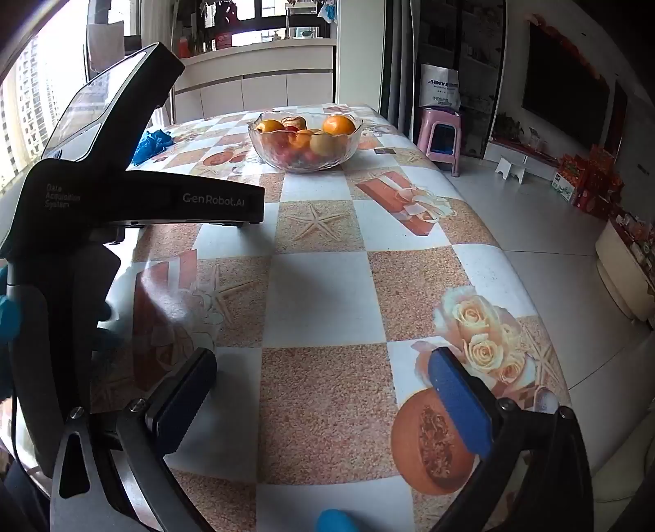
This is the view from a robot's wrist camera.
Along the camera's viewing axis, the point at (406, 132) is 1.35m out.
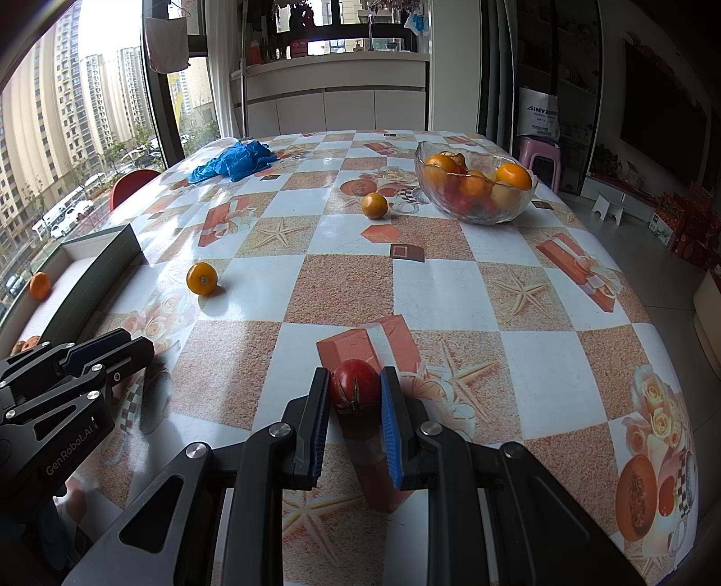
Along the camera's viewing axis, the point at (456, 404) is 0.12m out.
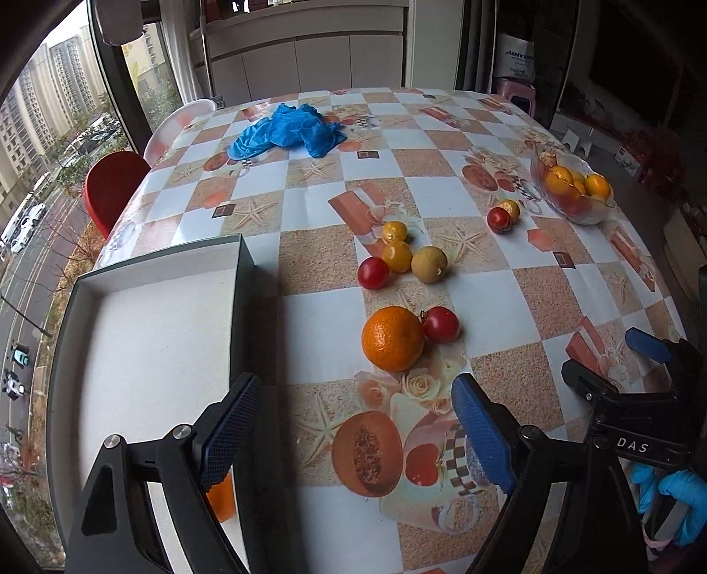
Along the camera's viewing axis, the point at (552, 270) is 0.20m out.
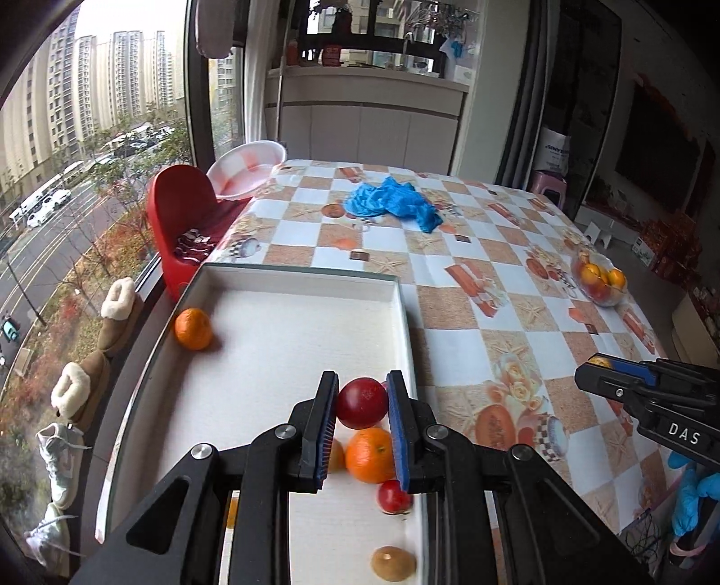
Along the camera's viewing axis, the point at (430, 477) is 0.06m out.
